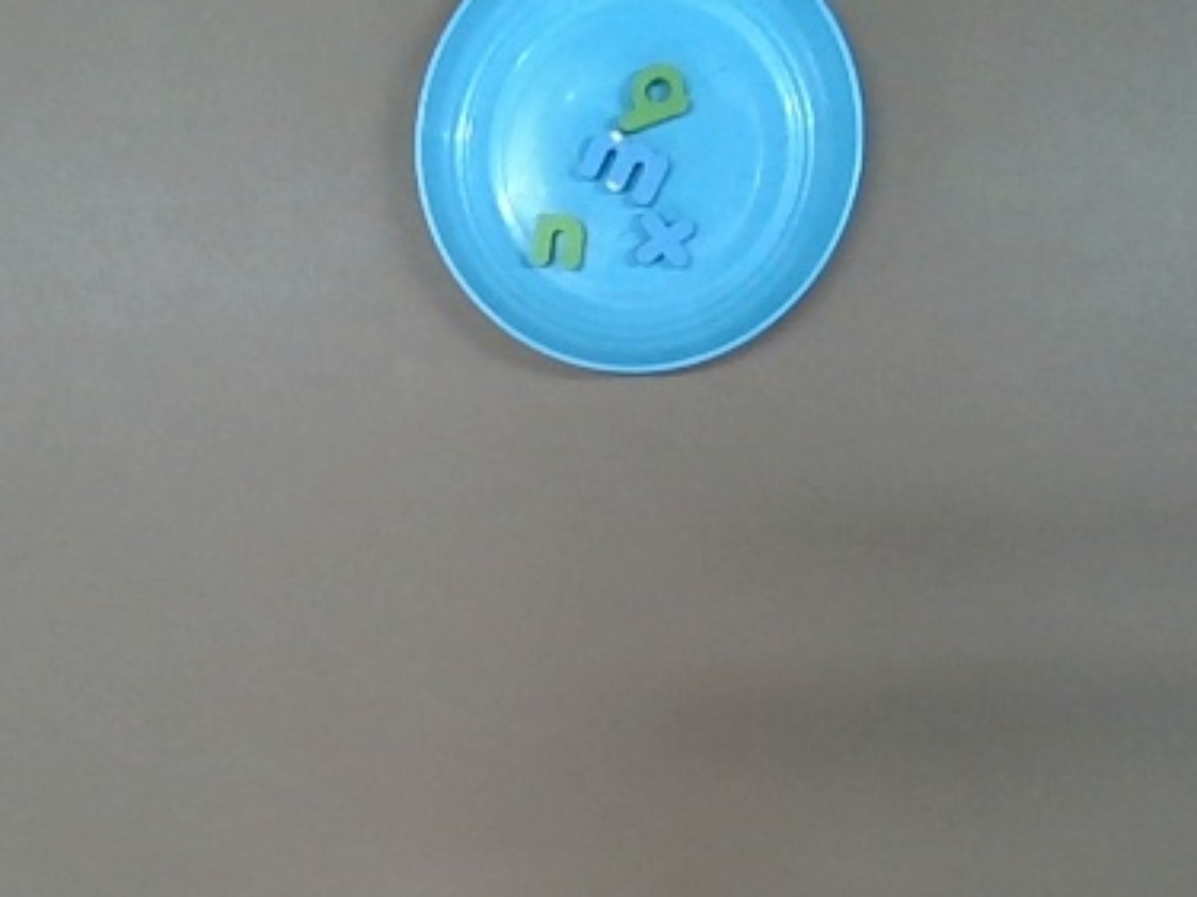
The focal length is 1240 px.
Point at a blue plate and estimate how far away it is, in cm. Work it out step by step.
Position in the image: (639, 126)
Endpoints: (416, 140), (860, 140)
Apparent size = 860 − 416 = 444 px
Actual size ≈ 19.8 cm
Depth = focal length × actual size / apparent size = 1240 × 19.8 / 444 = 55.3 cm
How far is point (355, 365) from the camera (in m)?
0.600
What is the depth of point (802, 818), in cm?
63.7
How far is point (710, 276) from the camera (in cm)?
57.8
